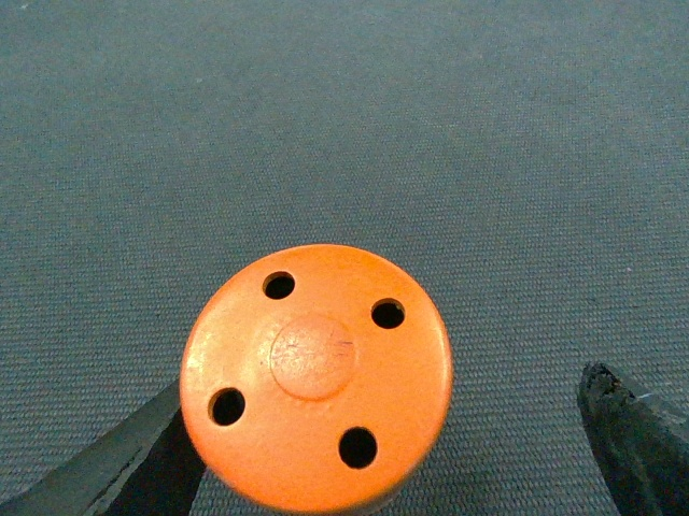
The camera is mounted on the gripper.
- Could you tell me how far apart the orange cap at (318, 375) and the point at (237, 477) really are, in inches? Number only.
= 0.8
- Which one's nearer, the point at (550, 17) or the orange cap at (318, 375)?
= orange cap at (318, 375)
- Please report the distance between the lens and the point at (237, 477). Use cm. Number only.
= 6.6
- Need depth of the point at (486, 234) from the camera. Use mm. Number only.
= 181
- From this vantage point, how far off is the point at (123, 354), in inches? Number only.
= 6.1
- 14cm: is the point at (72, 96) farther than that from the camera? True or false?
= true
